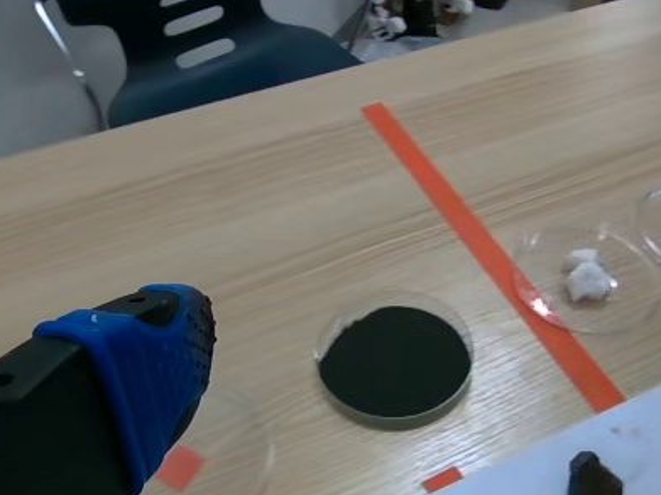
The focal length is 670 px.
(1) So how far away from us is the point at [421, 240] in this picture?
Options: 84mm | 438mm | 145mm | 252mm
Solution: 438mm
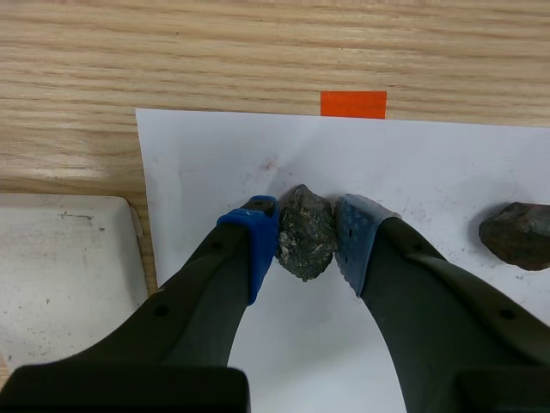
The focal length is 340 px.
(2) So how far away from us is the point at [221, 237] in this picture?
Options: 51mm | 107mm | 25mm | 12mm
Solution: 107mm
